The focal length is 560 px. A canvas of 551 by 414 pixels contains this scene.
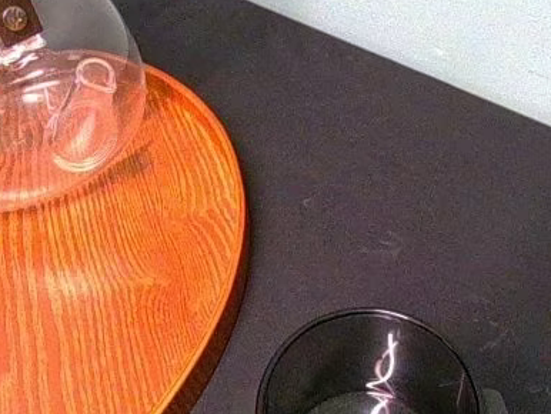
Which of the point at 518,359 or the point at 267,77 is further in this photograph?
the point at 267,77

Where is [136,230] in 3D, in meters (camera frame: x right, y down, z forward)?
(-0.068, 0.012, 0.289)

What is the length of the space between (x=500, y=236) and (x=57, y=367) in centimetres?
20.8

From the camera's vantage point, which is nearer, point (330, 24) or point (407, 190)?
point (407, 190)

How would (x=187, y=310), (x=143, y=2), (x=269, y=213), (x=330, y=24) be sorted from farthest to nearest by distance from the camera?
(x=143, y=2)
(x=330, y=24)
(x=269, y=213)
(x=187, y=310)

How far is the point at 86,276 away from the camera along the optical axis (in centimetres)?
27.3

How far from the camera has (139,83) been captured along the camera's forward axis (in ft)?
1.004

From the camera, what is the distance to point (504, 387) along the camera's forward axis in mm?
213

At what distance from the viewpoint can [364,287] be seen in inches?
9.99

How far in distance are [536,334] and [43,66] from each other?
243 millimetres

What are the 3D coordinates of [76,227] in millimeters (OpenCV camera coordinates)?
(-98, 11, 295)

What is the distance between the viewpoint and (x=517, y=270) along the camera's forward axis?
0.250 meters

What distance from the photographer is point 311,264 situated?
0.875ft

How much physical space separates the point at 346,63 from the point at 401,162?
0.101 meters

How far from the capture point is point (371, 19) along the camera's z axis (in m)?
0.364

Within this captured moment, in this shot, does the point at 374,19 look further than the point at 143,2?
No

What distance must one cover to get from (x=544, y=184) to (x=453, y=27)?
0.108 m

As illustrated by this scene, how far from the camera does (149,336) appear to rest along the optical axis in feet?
0.807

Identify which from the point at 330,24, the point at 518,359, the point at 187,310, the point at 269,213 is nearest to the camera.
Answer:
the point at 518,359

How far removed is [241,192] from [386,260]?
79 mm

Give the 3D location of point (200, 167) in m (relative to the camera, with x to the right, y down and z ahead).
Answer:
(-0.040, -0.021, 0.316)

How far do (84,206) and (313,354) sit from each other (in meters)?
0.172

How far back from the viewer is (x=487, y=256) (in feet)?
0.846
